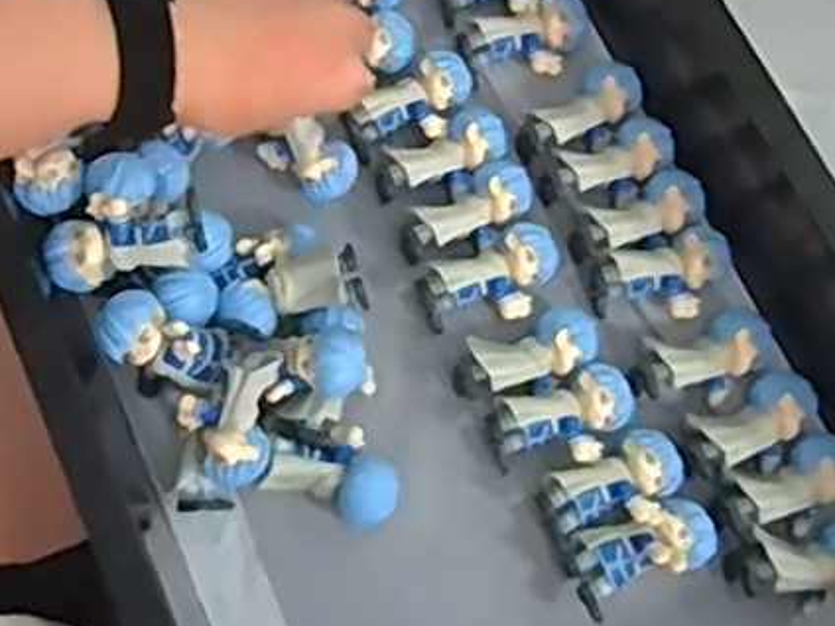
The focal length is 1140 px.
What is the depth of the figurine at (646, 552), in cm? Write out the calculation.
Edges: (574, 585), (710, 516)
True span ≈ 6.3 cm
Span in the image = √((710 - 574)² + (585 - 516)²) = 153 px
Depth = focal length · true span / span in the image = 1140 · 6.3 / 153 = 46.9 cm
